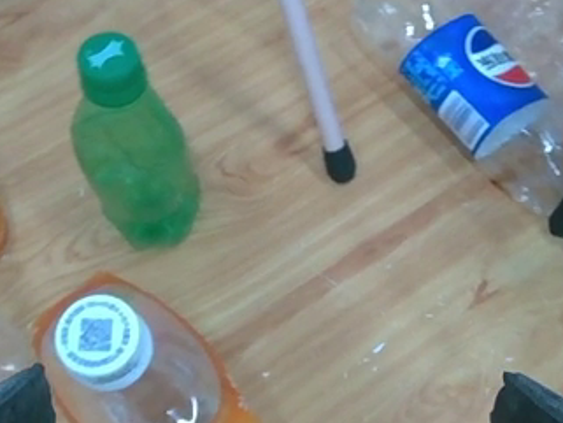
> Locate an orange bottle and estimate the distance from the camera (millimeters). Not visible? Then just say "N/A".
(155, 418), 280 mm
> Could you estimate how far point (237, 379) is from the camera in millimeters? Leave out the unit.
446
> please estimate depth for point (16, 132)
Give it in millimeters. Leave out the unit.
527
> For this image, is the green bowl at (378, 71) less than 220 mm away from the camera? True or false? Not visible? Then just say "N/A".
N/A
> Give the pixel coordinates of the capped green bottle. Not visible? Then just say "N/A".
(134, 155)
